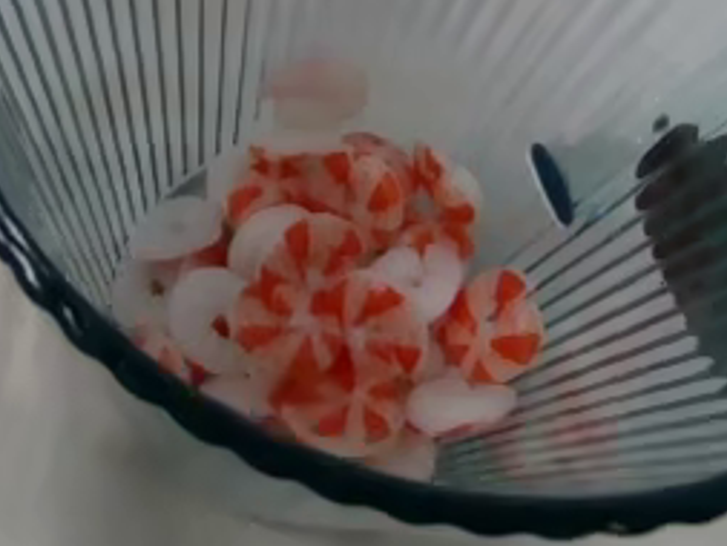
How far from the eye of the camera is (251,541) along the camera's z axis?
0.517 ft

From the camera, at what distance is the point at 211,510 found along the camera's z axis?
0.518 ft

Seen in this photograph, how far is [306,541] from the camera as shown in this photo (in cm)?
15.9

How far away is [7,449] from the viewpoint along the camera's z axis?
15.4 cm

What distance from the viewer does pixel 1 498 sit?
0.496 feet

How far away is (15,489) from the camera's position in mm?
152
